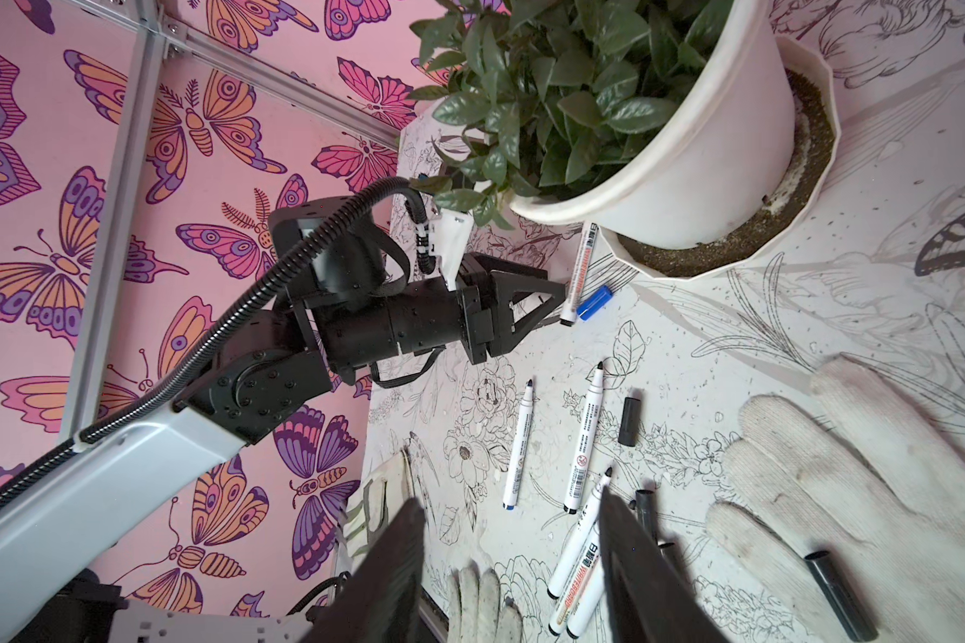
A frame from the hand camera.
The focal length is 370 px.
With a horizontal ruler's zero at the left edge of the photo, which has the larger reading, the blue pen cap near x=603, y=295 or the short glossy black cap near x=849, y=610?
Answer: the short glossy black cap
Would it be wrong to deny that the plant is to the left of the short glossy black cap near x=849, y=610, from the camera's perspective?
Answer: yes
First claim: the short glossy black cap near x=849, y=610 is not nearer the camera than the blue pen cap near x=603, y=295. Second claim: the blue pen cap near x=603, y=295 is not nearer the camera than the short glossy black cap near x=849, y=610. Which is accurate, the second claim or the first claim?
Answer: the second claim
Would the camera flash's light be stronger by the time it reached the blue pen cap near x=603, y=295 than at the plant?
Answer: no
